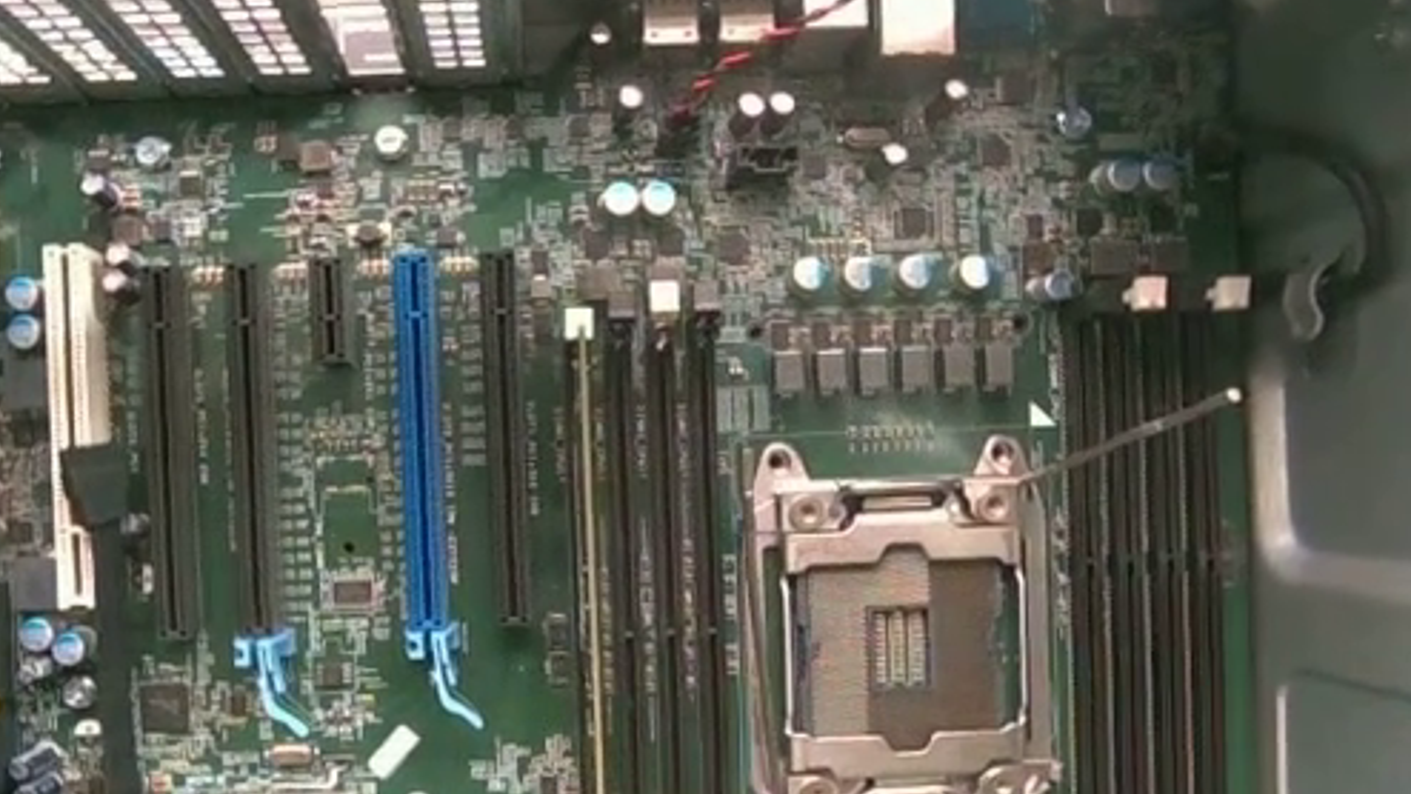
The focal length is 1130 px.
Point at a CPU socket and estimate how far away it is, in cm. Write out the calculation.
Pixel: (892, 595)
Endpoints: (747, 651), (1050, 637)
Apparent size = sqrt((1050 - 747)**2 + (651 - 637)**2) = 303 px
Actual size ~ 7.7 cm
Depth = focal length * actual size / apparent size = 1130 * 7.7 / 303 = 28.7 cm
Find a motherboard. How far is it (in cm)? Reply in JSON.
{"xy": [652, 312], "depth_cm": 25.9}
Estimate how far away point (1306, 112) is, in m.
0.258
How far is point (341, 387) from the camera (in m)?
0.277
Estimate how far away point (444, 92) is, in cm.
27.7
